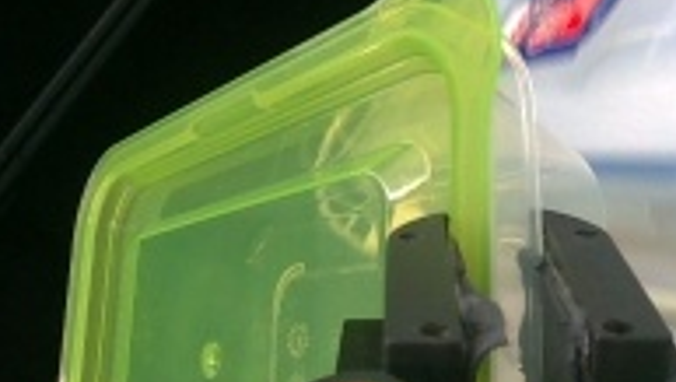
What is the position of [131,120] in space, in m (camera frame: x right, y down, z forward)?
(-0.296, -0.100, 1.159)

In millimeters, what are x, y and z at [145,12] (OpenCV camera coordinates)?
(-271, -255, 1147)

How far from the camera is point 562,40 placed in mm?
207

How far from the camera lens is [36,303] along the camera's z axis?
1126 mm

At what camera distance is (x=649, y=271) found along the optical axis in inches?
7.71

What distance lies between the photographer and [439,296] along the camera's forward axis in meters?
0.086

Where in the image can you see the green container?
(264, 341)

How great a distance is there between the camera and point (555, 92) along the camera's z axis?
193 millimetres

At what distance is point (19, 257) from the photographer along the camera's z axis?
111.2 cm

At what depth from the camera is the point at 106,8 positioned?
1.139 meters

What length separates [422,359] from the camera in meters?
0.077
